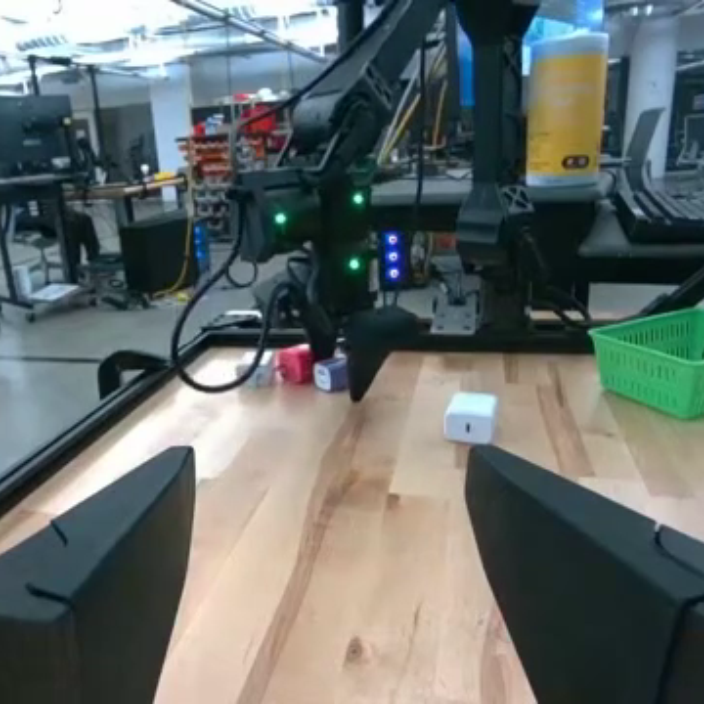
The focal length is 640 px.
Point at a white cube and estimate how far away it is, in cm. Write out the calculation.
Pixel: (474, 407)
Edge pixels: (444, 418), (495, 418)
Span in the image = 495 - 444 = 51 px
Physical span ≈ 4.0 cm
Depth = focal length · physical span / span in the image = 640 · 4.0 / 51 = 50.2 cm
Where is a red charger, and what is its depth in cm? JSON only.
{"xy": [296, 362], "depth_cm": 68.1}
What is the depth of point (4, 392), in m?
3.162
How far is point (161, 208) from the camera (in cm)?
497.9
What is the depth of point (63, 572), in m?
0.063
